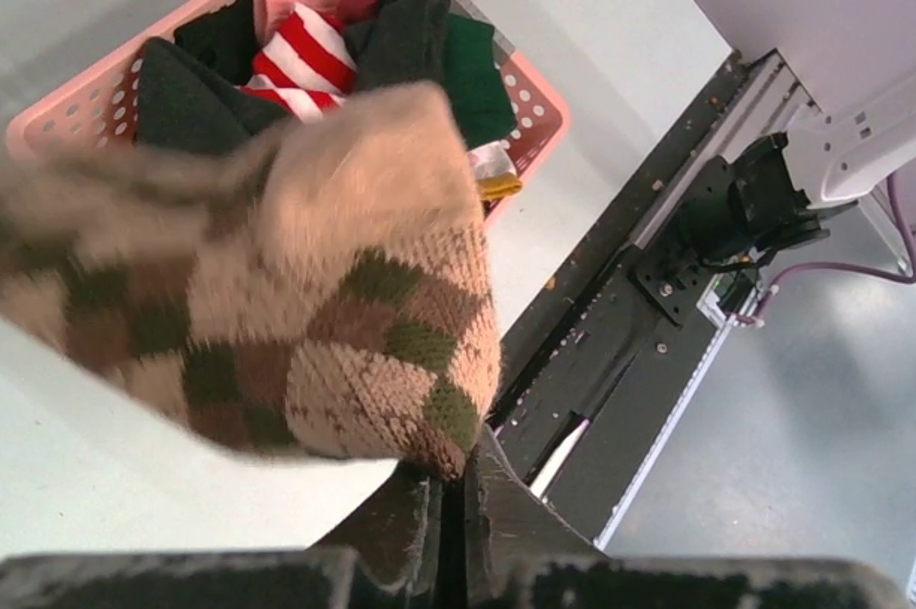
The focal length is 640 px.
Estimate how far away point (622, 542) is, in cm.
50.9
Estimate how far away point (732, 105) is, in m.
0.705
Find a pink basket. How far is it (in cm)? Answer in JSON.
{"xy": [84, 115], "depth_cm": 33.3}
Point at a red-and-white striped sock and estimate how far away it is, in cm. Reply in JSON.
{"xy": [304, 66], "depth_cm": 38.5}
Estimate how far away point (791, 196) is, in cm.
48.8
